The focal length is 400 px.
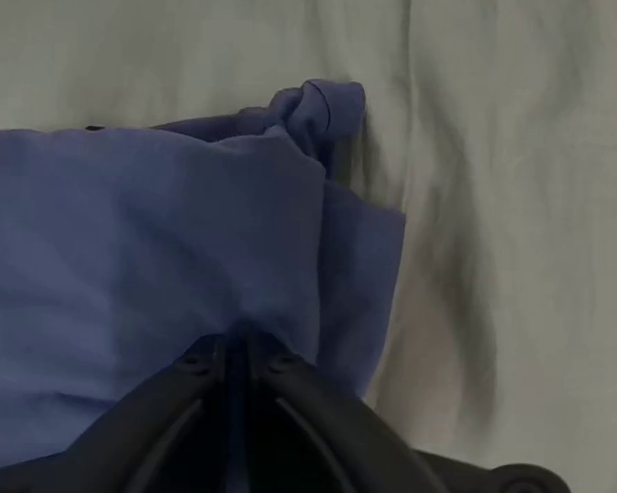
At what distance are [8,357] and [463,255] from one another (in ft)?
0.532

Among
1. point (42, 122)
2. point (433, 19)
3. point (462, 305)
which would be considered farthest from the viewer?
point (42, 122)

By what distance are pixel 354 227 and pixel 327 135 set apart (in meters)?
0.035

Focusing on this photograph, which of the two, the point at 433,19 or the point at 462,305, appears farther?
the point at 433,19

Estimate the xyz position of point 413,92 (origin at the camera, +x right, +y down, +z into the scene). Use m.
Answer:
(0.040, -0.055, 0.135)

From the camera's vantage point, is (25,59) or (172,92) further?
(25,59)

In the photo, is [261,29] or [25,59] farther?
[25,59]

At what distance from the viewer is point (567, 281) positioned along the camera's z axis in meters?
0.109

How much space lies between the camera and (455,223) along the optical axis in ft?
0.402

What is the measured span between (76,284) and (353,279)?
0.092 meters

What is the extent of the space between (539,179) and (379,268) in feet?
0.201

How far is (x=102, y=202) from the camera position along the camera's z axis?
4.63 inches

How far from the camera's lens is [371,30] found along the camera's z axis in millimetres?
146

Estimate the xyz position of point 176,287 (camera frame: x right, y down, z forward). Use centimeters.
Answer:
(-4.0, 1.3, 11.7)

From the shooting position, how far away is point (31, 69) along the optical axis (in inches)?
8.59

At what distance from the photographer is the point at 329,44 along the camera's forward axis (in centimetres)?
15.0

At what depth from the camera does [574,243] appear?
0.362ft

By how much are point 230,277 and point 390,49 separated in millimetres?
106

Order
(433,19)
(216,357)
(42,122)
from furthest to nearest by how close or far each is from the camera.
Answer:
(42,122)
(433,19)
(216,357)

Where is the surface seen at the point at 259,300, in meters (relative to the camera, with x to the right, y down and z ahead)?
(-0.014, 0.015, 0.113)

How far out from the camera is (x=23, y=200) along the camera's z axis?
119mm

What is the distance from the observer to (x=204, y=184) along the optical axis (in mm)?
115

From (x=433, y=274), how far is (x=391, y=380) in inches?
1.37
